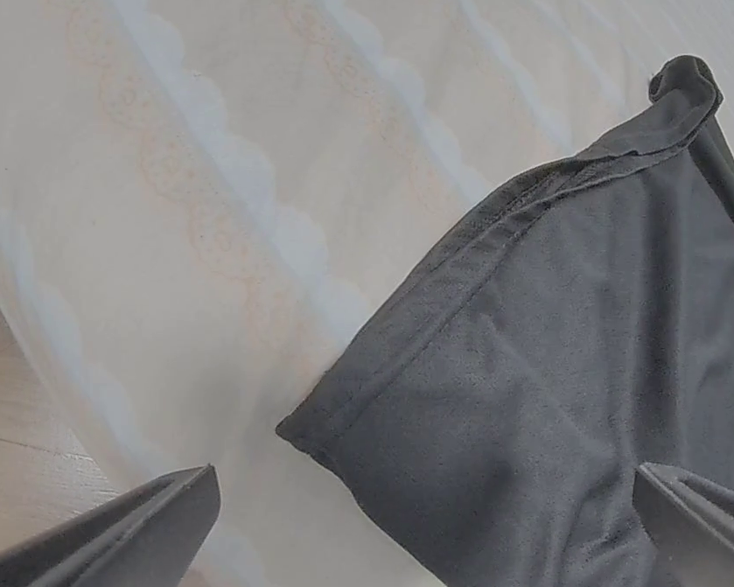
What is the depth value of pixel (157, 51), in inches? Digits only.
5.4
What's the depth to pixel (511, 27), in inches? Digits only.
8.7
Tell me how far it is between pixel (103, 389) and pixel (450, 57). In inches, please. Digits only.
7.5
